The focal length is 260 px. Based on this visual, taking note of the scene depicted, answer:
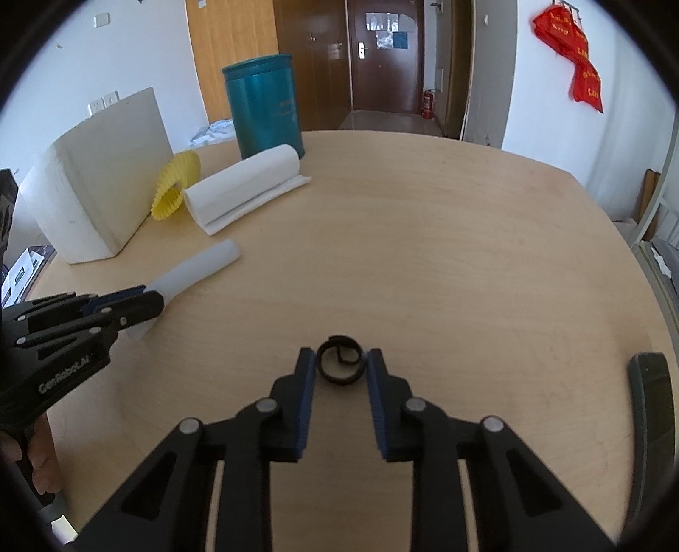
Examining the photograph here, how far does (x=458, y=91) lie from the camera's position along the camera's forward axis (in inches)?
73.16

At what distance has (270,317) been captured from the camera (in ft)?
0.50

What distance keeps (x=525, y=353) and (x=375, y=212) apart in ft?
0.52

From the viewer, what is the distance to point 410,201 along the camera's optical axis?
221mm

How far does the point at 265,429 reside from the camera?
0.226ft

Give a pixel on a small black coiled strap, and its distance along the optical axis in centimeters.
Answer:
(340, 359), 12.3 centimeters

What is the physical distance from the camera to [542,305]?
5.62 inches

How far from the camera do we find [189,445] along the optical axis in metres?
0.05

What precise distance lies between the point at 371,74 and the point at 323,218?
3837 millimetres

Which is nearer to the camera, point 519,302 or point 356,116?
point 519,302

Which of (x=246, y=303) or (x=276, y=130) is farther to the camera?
(x=276, y=130)

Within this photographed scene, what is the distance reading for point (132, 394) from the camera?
0.386ft

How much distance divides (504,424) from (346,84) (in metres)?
3.77

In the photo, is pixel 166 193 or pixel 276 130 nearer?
pixel 166 193

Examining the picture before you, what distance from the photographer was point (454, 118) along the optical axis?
2.12 m

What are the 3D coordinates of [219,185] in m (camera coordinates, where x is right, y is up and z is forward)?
(-0.108, 0.092, 0.203)

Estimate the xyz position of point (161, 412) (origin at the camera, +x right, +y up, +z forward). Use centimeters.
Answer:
(-10.4, -7.2, 11.2)

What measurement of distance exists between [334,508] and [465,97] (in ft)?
9.82

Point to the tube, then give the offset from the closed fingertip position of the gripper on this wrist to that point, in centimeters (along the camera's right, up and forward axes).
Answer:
(199, 267), offset (-10.4, 5.2, 4.1)
